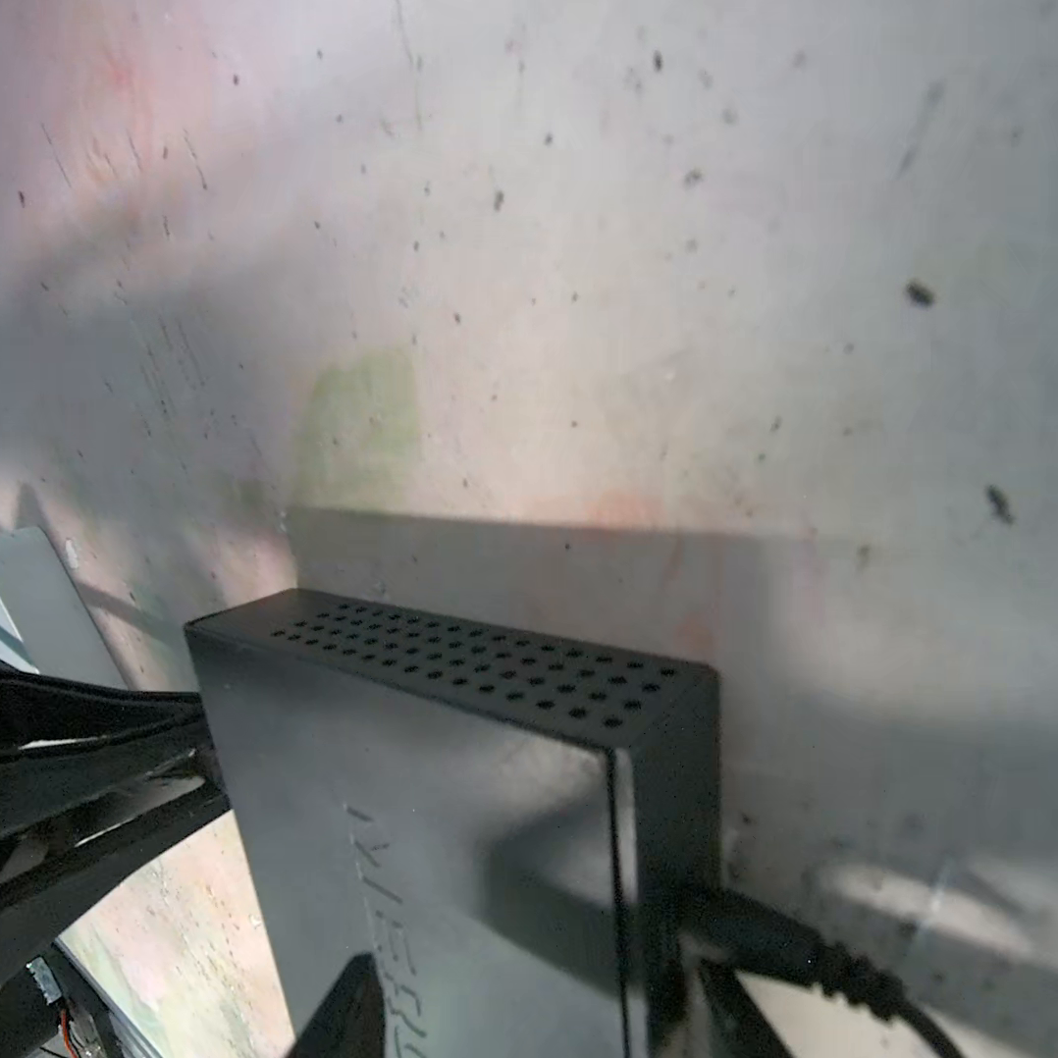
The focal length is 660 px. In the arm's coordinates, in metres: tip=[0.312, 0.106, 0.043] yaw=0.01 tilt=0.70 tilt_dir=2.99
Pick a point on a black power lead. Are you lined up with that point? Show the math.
Black power lead: at (736, 934)
Going straight down, the gripper lands at: (512, 987)
Offset right in the image ≈ 0.025 m
Offset up in the image ≈ 0.015 m
Image right, in the arm's axes = (cos(yaw), sin(yaw)) = (cos(0.01), sin(0.01)) = (1.000, 0.010)
Image up, in the arm's axes = (-sin(yaw), cos(yaw)) = (-0.010, 1.000)
Move = offset right × image right + offset up × image up = 0.025 × (1.000, 0.010) + 0.015 × (-0.010, 1.000) = (0.025, 0.015) m
Target = tip + move = (0.312, 0.106) + (0.025, 0.015) = (0.337, 0.121) m
Length of the move = √(0.025² + 0.015²) = 0.029 m
Lined up (within 0.02 m)? 0.029 ≥ 0.02, so no
